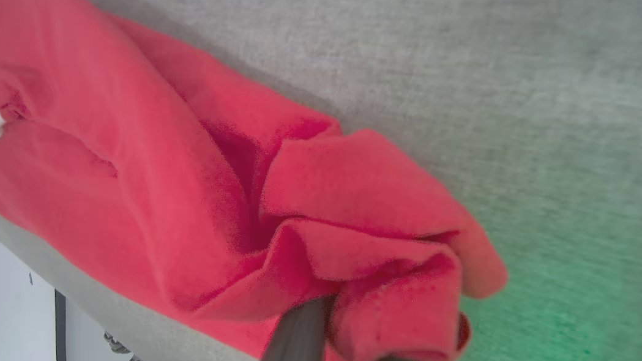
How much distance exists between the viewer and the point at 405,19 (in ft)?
0.279

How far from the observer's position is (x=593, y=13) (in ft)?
0.212

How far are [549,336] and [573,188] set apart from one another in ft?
0.138

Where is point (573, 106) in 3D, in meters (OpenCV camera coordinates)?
(0.062, -0.018, 0.068)

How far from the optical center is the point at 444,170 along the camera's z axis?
0.084 m

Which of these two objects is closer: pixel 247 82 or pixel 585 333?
pixel 585 333

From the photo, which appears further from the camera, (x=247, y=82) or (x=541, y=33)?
(x=247, y=82)

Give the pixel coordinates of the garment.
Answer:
(196,173)

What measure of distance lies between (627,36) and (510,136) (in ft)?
0.110

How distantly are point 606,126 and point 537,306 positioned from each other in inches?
1.97

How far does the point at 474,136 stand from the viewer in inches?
3.12

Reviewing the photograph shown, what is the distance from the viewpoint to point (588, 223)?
0.227ft

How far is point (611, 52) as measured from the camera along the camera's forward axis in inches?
2.51

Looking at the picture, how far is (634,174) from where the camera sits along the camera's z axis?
0.209ft

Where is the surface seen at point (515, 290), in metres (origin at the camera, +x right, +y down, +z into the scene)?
(0.054, 0.031, 0.079)

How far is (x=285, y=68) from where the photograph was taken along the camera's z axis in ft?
0.345

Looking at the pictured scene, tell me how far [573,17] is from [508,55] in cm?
1.6
